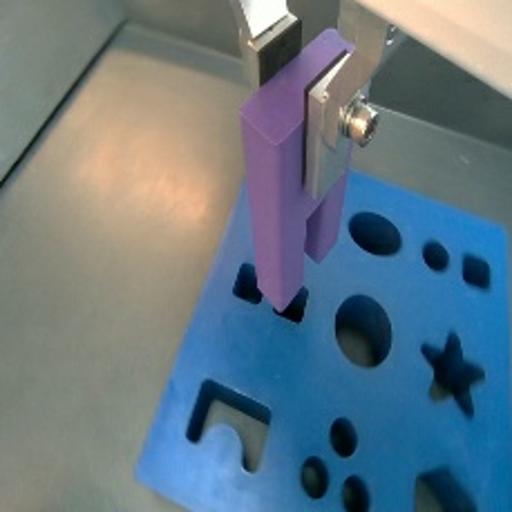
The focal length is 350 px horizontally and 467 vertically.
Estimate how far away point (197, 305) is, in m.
0.263
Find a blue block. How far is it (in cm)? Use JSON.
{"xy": [414, 289], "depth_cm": 27.5}
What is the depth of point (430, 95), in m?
0.407
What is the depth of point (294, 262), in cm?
18.1
